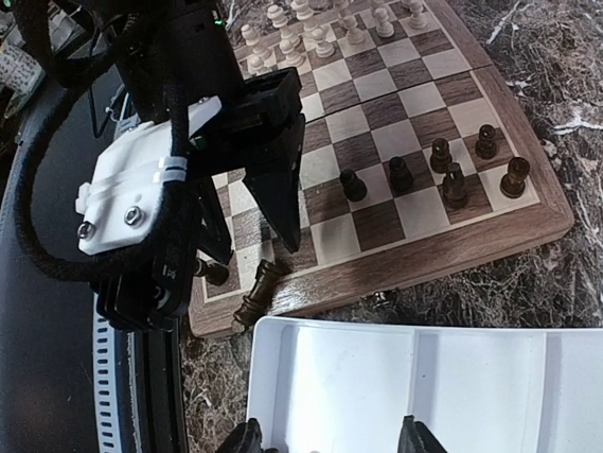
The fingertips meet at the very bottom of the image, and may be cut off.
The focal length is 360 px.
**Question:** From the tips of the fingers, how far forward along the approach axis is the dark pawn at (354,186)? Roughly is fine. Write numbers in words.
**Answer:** seventeen centimetres

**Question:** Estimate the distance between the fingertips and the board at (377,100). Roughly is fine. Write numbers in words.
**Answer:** twenty-five centimetres

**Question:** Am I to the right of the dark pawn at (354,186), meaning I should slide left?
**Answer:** no

